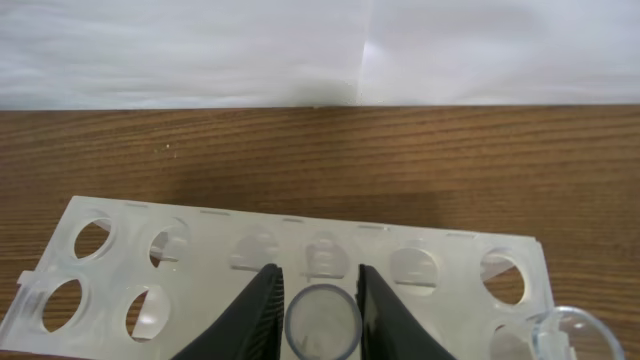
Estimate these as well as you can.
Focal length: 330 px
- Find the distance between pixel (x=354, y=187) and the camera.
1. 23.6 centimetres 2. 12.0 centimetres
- 1. 23.6 centimetres
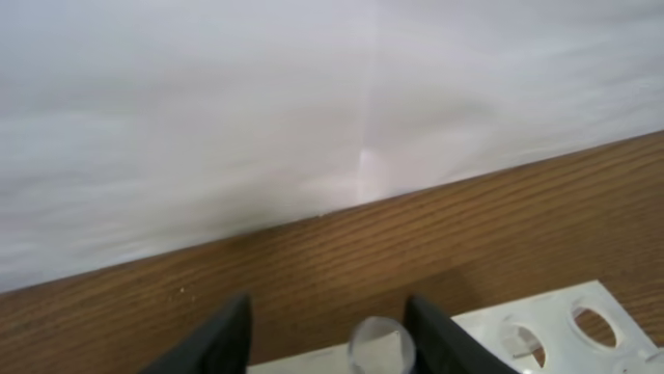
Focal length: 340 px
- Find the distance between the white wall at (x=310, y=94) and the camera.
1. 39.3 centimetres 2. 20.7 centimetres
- 2. 20.7 centimetres
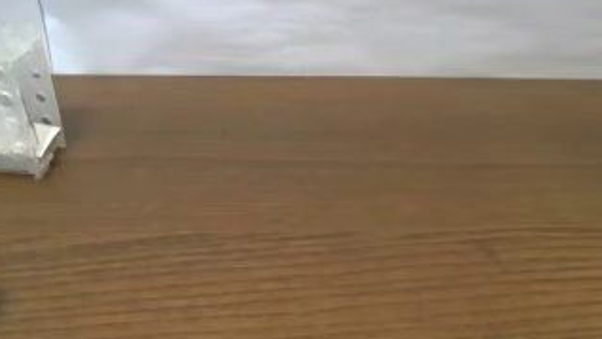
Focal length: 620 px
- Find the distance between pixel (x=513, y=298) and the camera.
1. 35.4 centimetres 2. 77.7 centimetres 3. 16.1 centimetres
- 1. 35.4 centimetres
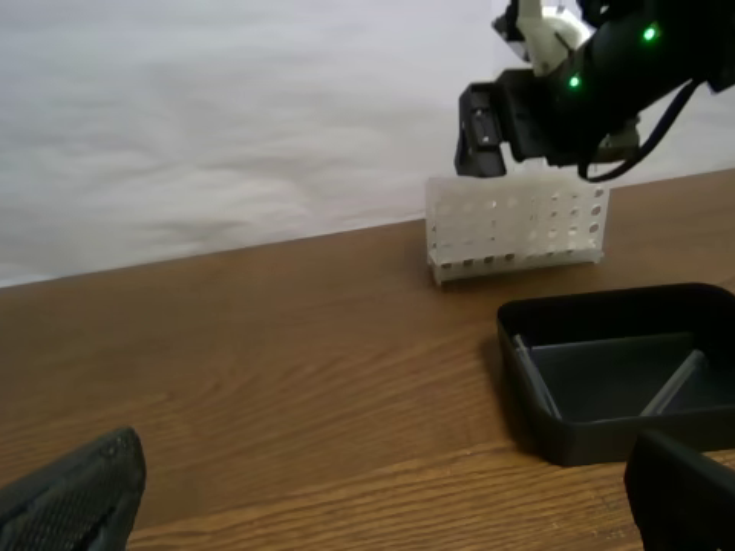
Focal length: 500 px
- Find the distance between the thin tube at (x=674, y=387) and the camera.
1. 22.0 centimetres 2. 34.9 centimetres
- 2. 34.9 centimetres
